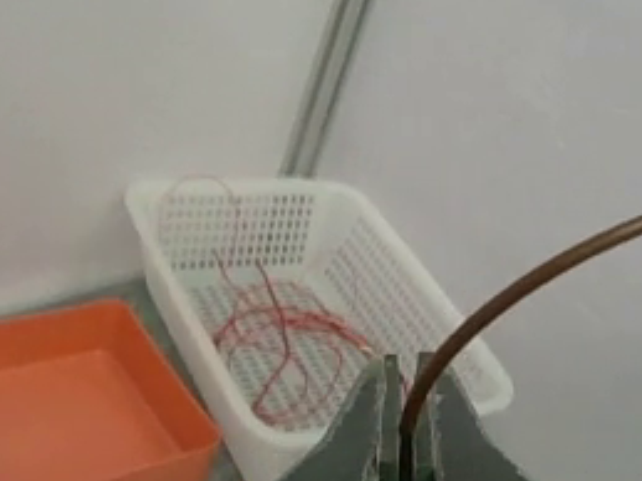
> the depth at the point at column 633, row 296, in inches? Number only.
33
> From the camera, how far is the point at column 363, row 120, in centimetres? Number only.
102
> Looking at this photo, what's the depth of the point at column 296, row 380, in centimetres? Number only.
92
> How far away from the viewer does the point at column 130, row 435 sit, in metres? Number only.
0.82
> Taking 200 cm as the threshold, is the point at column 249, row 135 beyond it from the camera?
Nope
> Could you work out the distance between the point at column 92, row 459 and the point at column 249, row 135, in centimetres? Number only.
38
